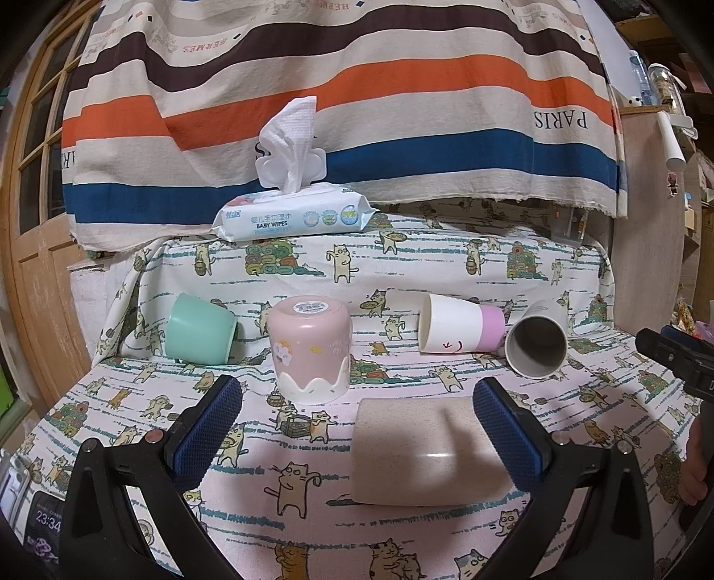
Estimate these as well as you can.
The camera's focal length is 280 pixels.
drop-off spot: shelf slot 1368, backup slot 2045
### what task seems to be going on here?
picking up or sorting cups

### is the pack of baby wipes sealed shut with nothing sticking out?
no, a white wipe is sticking out of the top.

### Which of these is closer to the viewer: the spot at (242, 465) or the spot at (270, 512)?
For the spot at (242, 465) versus the spot at (270, 512), closer to the camera is the spot at (270, 512).

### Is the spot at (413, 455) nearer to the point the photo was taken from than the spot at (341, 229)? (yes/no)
yes

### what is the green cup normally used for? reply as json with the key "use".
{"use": "holding drinks"}

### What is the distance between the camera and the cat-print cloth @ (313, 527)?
From the viewpoint of this photo, the cat-print cloth @ (313, 527) is 13.1 cm away.

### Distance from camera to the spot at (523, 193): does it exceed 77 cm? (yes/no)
no

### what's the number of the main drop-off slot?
slot 1368

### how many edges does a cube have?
12 edges

